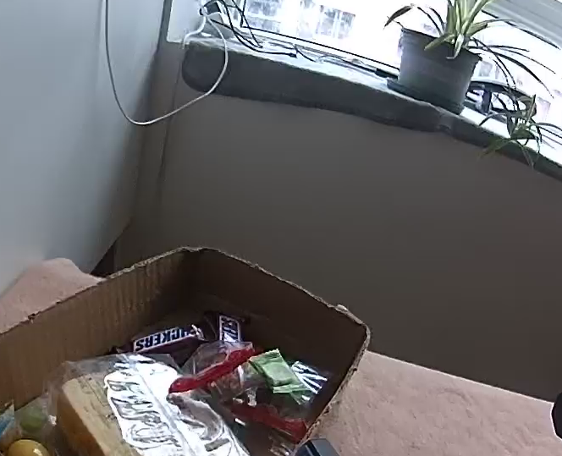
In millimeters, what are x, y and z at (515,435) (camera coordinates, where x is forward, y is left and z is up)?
(427, -231, -175)

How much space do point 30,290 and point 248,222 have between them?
1.678 feet

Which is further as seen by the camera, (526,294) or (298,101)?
(526,294)

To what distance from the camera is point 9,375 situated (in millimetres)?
274

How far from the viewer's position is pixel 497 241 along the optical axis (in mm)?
892

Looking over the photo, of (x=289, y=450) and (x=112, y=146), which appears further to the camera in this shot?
(x=112, y=146)

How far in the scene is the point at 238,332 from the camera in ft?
1.30

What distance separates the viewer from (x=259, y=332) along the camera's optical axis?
426 mm

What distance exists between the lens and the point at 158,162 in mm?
860

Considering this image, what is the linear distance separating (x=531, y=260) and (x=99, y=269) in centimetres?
80.5

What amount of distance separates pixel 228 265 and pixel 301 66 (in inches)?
19.27

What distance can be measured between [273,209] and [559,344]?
0.67 meters

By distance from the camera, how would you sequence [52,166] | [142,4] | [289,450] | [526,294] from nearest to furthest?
[289,450] → [52,166] → [142,4] → [526,294]

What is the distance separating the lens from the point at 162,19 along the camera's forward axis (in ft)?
2.54

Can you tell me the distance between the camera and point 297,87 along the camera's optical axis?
0.81 metres

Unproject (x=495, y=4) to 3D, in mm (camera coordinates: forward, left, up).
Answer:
(1442, -715, 701)

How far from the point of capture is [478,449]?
394 mm
